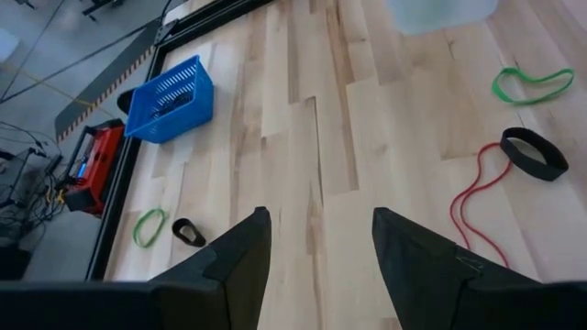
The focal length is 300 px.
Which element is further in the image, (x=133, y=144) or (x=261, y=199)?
(x=133, y=144)

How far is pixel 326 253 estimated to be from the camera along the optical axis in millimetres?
313

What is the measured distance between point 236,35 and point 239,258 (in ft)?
1.95

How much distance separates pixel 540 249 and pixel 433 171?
0.11 metres

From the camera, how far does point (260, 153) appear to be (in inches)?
16.38

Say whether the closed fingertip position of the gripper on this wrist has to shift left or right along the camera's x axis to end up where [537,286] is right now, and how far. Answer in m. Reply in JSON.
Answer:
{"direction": "right", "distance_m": 0.025}

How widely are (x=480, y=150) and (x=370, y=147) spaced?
110 millimetres

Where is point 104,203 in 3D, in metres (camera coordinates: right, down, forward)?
(-0.976, 0.179, 1.497)

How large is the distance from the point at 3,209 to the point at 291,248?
3.17m

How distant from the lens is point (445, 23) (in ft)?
1.22

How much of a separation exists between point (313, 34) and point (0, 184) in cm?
337.2

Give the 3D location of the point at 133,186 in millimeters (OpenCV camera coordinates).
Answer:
(-283, 33, 514)

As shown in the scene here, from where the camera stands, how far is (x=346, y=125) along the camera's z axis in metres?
0.37

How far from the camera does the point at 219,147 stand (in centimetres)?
46.0

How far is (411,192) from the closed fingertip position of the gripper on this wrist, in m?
0.22

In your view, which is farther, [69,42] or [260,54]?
[69,42]

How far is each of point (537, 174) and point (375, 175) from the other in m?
0.14

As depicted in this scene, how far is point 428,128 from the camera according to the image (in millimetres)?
323

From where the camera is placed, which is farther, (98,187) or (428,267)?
(98,187)

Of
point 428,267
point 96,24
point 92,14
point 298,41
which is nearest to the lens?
point 428,267

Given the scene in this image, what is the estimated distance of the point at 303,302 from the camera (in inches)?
11.85

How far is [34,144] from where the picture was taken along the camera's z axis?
2830 mm

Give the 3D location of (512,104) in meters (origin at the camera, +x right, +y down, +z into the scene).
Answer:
(0.216, -0.063, 0.295)

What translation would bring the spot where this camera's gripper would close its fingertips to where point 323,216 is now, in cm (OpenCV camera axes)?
(2.0, 3.6, 22.4)

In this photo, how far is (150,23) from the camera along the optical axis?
299.0 cm

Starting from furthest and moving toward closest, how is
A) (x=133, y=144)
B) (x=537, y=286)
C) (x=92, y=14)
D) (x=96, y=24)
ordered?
(x=92, y=14), (x=96, y=24), (x=133, y=144), (x=537, y=286)

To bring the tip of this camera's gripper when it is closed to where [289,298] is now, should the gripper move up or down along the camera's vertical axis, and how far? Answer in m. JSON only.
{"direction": "down", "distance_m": 0.117}
